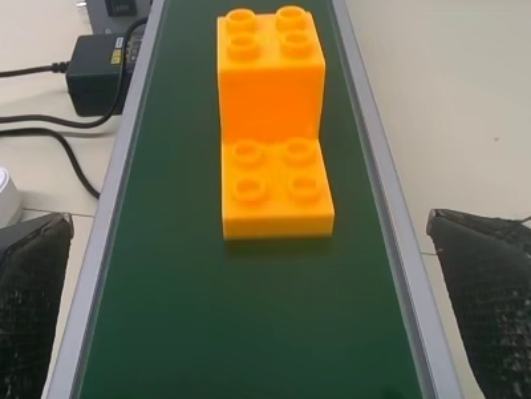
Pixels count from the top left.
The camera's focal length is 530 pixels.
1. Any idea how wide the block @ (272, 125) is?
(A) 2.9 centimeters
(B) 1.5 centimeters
(A)
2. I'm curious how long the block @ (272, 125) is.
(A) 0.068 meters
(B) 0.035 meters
(A)
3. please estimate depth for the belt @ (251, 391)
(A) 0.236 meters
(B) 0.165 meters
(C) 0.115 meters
(C)
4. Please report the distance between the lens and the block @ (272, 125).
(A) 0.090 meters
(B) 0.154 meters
(B)
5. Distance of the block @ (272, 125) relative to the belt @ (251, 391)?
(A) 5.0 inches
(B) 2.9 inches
(B)
